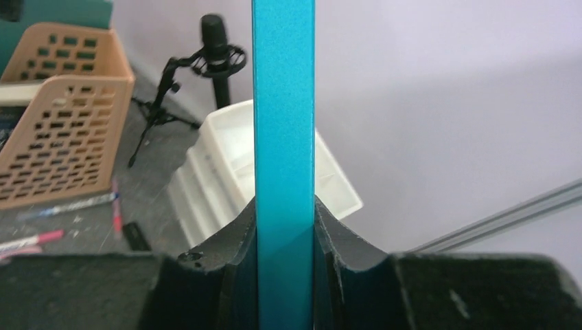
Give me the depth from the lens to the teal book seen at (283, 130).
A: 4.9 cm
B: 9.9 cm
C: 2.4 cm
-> B
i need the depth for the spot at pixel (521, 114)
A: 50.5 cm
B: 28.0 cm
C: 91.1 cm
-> A
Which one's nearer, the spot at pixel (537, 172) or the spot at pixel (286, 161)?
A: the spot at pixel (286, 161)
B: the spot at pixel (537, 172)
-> A
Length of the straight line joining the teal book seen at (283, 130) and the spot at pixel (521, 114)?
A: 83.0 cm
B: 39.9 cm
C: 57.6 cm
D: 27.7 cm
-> C
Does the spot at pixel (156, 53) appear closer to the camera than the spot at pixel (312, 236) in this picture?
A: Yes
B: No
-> B
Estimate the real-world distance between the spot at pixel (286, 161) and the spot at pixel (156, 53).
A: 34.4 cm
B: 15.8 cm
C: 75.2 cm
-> C
